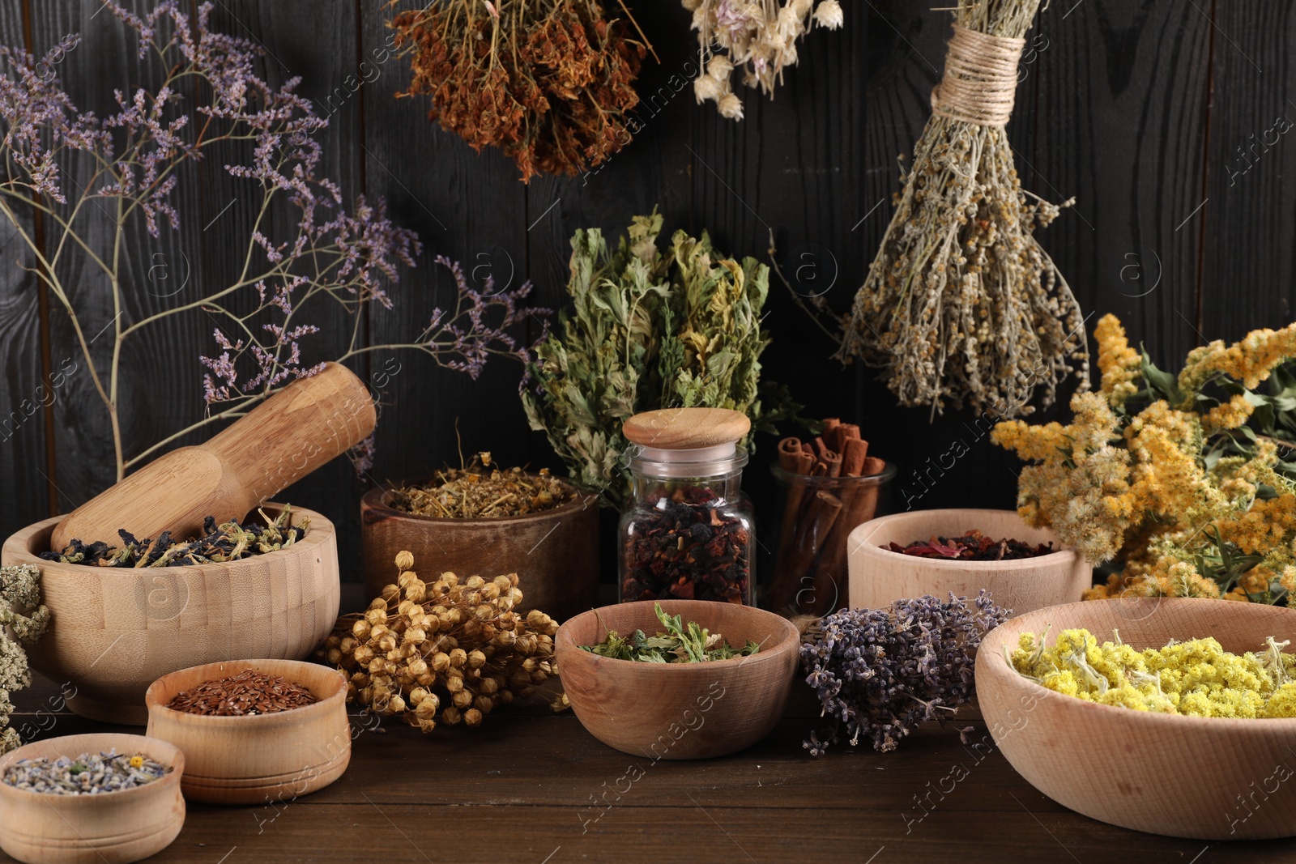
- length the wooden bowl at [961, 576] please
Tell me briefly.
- Somewhere around 11.8 centimeters.
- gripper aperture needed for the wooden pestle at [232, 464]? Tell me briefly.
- About 4.2 centimeters, judging by the image.
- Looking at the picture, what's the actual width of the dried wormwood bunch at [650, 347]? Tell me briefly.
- 14.7 centimeters, roughly.
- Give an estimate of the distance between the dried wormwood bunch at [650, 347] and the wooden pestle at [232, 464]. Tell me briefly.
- About 23.2 centimeters apart.
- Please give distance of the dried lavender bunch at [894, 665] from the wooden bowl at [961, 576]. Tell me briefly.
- My estimate is 7.7 centimeters.
